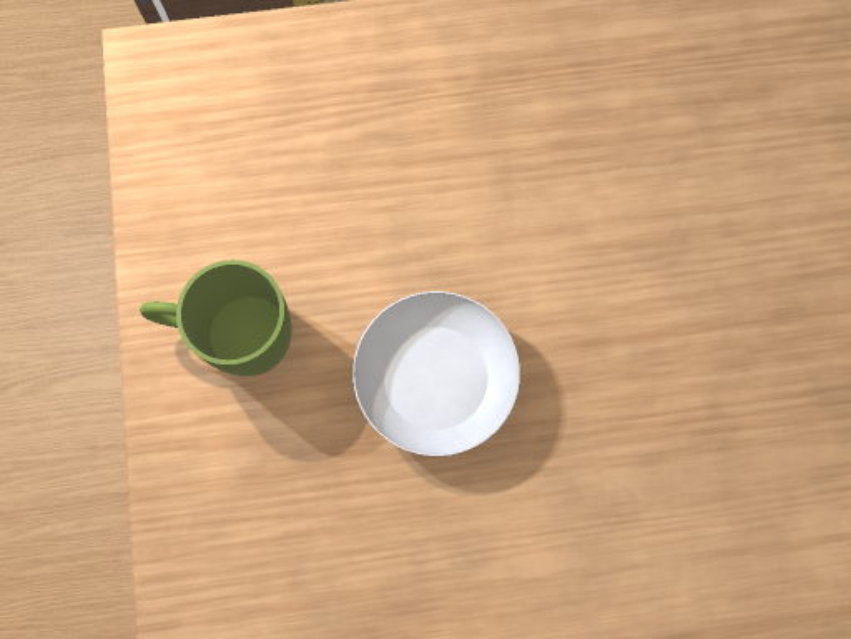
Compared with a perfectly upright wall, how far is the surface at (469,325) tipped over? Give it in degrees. 55°.
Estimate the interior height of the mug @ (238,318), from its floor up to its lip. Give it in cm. 7.9 centimetres.
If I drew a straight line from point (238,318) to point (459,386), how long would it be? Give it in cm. 20.1 centimetres.
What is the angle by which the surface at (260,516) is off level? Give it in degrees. 0°.
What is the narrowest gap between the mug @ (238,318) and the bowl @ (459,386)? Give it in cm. 5.7 centimetres.
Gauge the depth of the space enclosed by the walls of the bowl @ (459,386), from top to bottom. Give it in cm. 2.7 centimetres.
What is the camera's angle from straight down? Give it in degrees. 14°.
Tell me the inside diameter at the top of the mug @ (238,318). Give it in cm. 7.7 centimetres.
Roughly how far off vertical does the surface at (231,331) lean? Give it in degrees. 90°.
